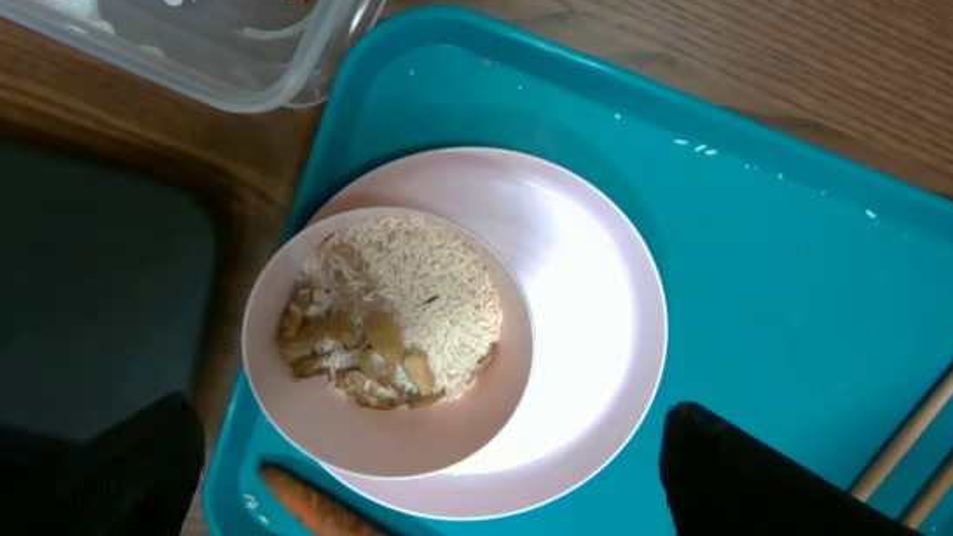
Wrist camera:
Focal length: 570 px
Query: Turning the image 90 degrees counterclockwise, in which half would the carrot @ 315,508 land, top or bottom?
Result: Bottom
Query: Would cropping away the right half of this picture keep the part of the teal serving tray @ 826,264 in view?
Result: No
